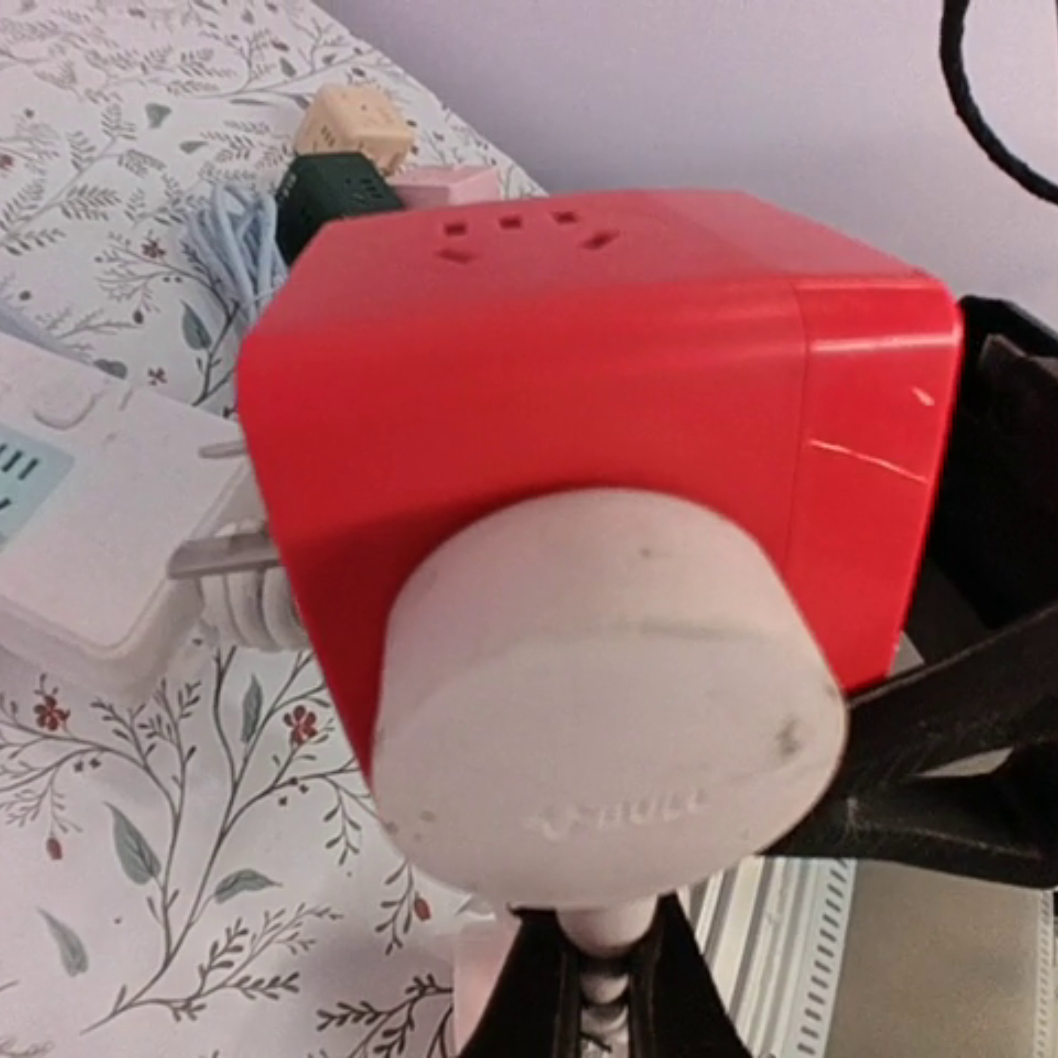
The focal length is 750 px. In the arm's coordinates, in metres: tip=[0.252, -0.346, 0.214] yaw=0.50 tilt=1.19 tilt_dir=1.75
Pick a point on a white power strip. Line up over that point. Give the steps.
White power strip: at (58, 479)
Going straight down, the gripper lands at: (241, 934)
Error right in the picture ~ -0.099 m
Error up in the picture ~ 0.086 m
Picture right, in the arm's axes = (cos(yaw), sin(yaw)) = (cos(0.50), sin(0.50)) = (0.878, 0.479)
Picture up, in the arm's axes = (-sin(yaw), cos(yaw)) = (-0.479, 0.878)
Move = error right * picture right + error up * picture up = -0.099 * (0.878, 0.479) + 0.086 * (-0.479, 0.878) = (-0.128, 0.028) m
Target = tip + move = (0.252, -0.346) + (-0.128, 0.028) = (0.124, -0.318) m
Length of the move = sqrt((-0.128)**2 + 0.028**2) = 0.131 m
Lined up before moving (within 0.02 m)? 0.131 >= 0.02, so no
